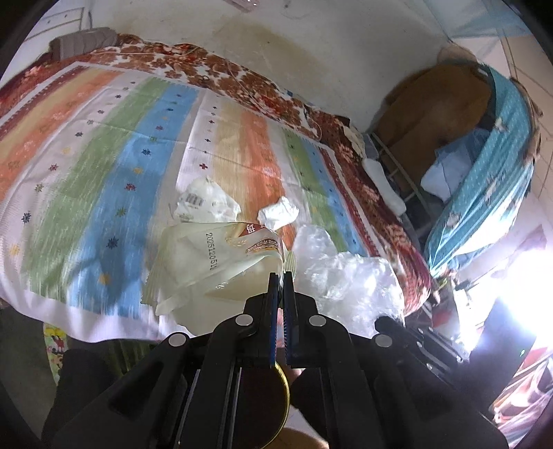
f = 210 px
**Question:** Depth estimate for the cream food pouch at pixel (214, 263), please. Measure in mm. Digits only.
**Answer:** 133

**Question:** Could you estimate how far the barcoded white wrapper at pixel (205, 202) is from the camera? Measure in mm. Digits only.
**Answer:** 334

**Question:** depth from camera for the surface at (307, 91)
Measure in mm. Digits only.
**Answer:** 1109

**Question:** distance camera the surface at (366, 117)
Measure in mm. Digits only.
**Answer:** 1280

**Question:** The surface at (196, 240) or the surface at (393, 168): which one is farther away from the camera?
**Answer:** surface at (393, 168)

**Question:** How far back from the lens is the surface at (234, 118)? Measure in mm. Digits only.
**Answer:** 680

**Question:** How far does the camera sit from the surface at (252, 402)? Measure in mm. Digits only.
**Answer:** 361

